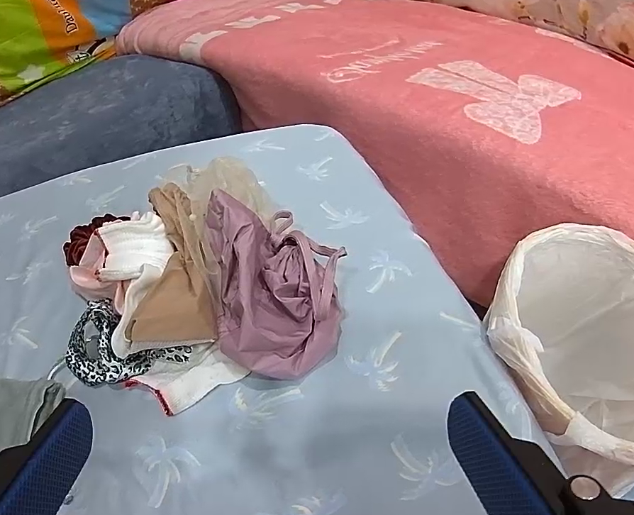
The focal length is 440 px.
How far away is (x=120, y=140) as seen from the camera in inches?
27.39

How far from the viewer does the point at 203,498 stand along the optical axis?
0.772 ft

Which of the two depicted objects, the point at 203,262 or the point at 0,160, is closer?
the point at 203,262

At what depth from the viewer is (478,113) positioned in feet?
1.652

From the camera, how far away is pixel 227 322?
28.3 cm

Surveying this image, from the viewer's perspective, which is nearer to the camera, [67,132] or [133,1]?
[67,132]

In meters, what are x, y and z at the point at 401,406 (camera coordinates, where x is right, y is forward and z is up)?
(0.060, 0.284, -0.101)

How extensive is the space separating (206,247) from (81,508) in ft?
0.669

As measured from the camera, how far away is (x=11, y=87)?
777 millimetres

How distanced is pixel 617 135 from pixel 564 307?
273mm

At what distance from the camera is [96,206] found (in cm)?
45.5

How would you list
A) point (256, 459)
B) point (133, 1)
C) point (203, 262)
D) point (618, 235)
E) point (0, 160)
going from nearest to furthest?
point (256, 459) → point (203, 262) → point (618, 235) → point (0, 160) → point (133, 1)

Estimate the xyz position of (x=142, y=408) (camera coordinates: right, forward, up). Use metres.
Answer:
(-0.124, 0.281, -0.108)

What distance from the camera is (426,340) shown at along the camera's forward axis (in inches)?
12.74

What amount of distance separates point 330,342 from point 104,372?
0.560 feet

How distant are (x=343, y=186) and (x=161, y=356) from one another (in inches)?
10.56

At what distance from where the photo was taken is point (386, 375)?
0.303 m

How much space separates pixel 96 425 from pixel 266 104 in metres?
0.598

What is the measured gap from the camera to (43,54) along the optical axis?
31.28 inches

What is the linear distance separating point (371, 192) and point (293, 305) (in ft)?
0.666

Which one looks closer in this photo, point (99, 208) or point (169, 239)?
point (169, 239)

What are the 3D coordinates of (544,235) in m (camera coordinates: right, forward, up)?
(0.225, 0.387, 0.023)

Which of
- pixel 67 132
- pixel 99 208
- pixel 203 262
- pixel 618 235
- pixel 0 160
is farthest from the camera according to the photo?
pixel 67 132
